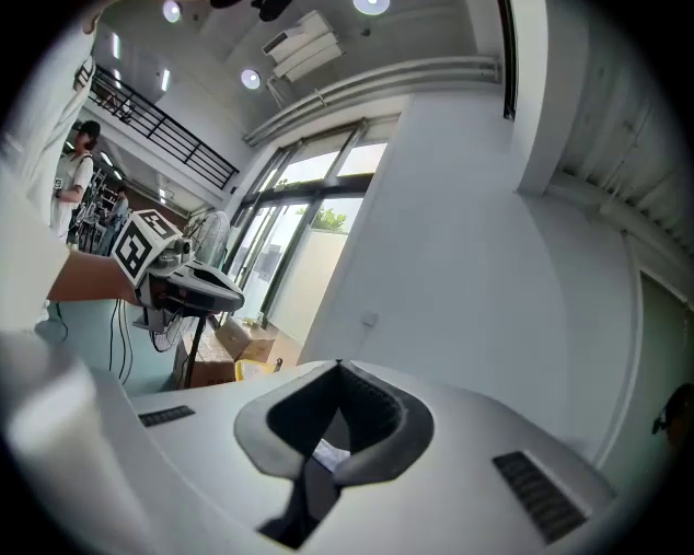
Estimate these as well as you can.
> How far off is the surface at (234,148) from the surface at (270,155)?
about 1.002 meters
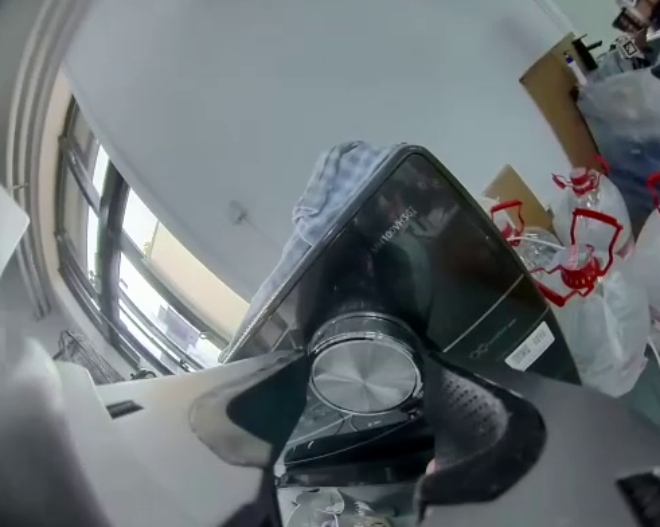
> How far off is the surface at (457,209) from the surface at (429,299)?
about 0.049 meters
